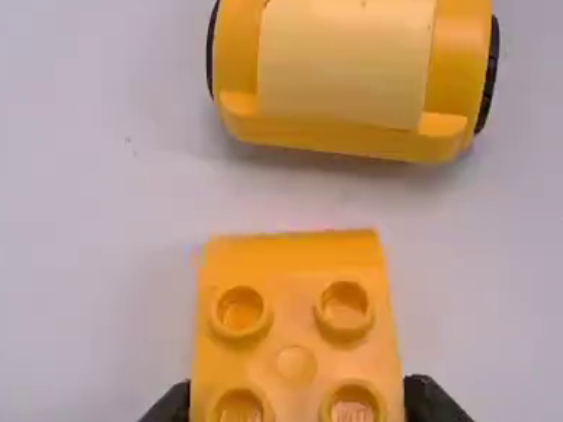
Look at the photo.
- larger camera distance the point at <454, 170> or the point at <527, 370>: the point at <454, 170>
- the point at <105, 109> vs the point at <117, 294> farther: the point at <105, 109>
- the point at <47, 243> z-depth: 12.6 cm
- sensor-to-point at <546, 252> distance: 11.8 cm
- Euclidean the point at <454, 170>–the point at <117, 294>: 7.9 cm
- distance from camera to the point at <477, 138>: 13.5 cm
